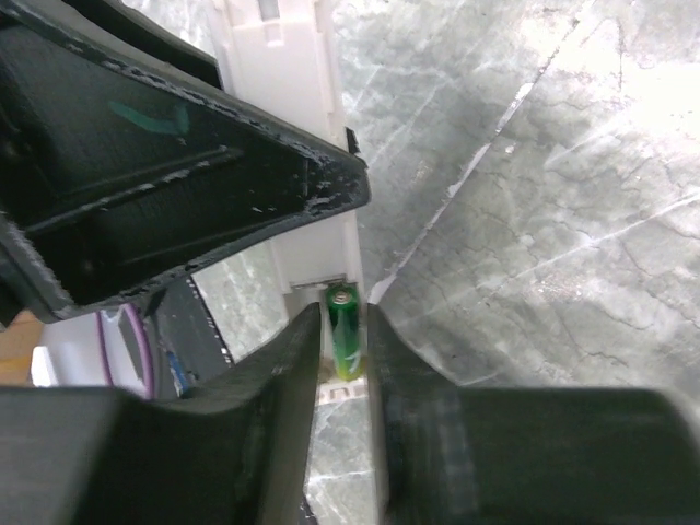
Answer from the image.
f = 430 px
- Can you see whether the spot at (28, 236) or the spot at (680, 151) is farther from the camera?
- the spot at (680, 151)
- How far from the camera would you say the spot at (186, 86) is?
- 9.4cm
- Distance from the spot at (37, 105) to the spot at (186, 86)?
- 3.1cm
- Depth of the spot at (570, 155) from the viewer?
- 13.2cm
